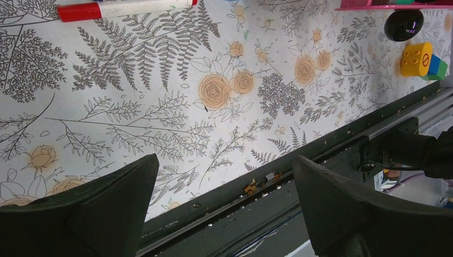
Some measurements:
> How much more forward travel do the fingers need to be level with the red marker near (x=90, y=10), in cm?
In the gripper's forward direction, the gap from the tips to the red marker near (x=90, y=10) measures 11.7 cm.
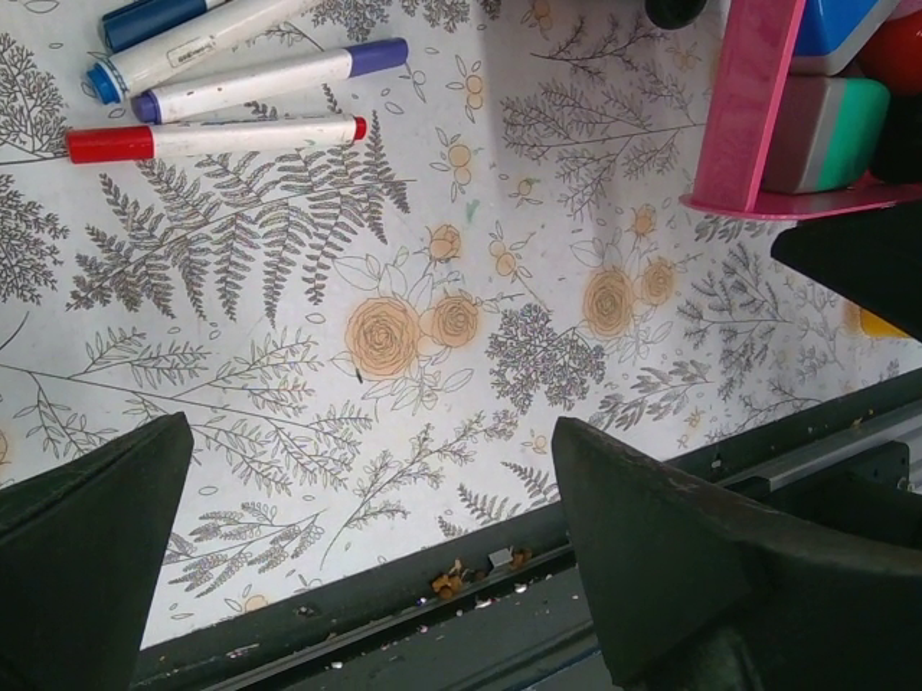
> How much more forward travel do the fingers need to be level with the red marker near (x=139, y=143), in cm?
In the gripper's forward direction, the gap from the tips to the red marker near (x=139, y=143) measures 13.2 cm.
